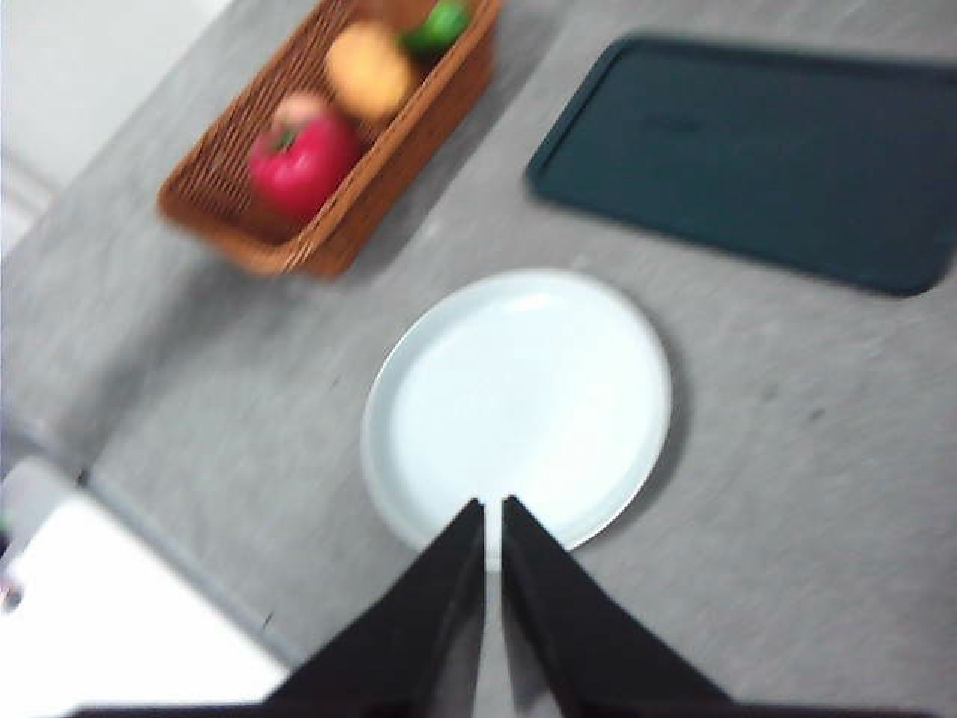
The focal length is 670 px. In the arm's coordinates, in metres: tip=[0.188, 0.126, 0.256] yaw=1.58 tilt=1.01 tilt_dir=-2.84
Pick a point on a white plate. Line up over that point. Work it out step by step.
White plate: at (527, 388)
Spot straight below the gripper: (697, 687)
Gap right in the picture ≈ -0.072 m
Gap up in the picture ≈ 0.164 m
Picture right, in the arm's axes = (cos(yaw), sin(yaw)) = (cos(1.58), sin(1.58)) = (-0.009, 1.000)
Picture up, in the arm's axes = (-sin(yaw), cos(yaw)) = (-1.000, -0.009)
Move = gap right · picture right + gap up · picture up = -0.072 · (-0.009, 1.000) + 0.164 · (-1.000, -0.009) = (-0.163, -0.073) m
Goal = tip + move = (0.188, 0.126) + (-0.163, -0.073) = (0.025, 0.053) m
Distance to move = √((-0.163)² + (-0.073)²) = 0.179 m
Lined up already (within 0.02 m)? 0.179 ≥ 0.02, so no
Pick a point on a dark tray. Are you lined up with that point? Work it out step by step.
Dark tray: at (812, 163)
Spot straight below the gripper: (697, 687)
Gap right in the picture ≈ 0.112 m
Gap up in the picture ≈ 0.277 m
Picture right, in the arm's axes = (cos(yaw), sin(yaw)) = (cos(1.58), sin(1.58)) = (-0.009, 1.000)
Picture up, in the arm's axes = (-sin(yaw), cos(yaw)) = (-1.000, -0.009)
Move = gap right · picture right + gap up · picture up = 0.112 · (-0.009, 1.000) + 0.277 · (-1.000, -0.009) = (-0.278, 0.110) m
Goal = tip + move = (0.188, 0.126) + (-0.278, 0.110) = (-0.090, 0.236) m
Distance to move = √((-0.278)² + 0.110²) = 0.299 m
Lined up (within 0.02 m)? 0.299 ≥ 0.02, so no
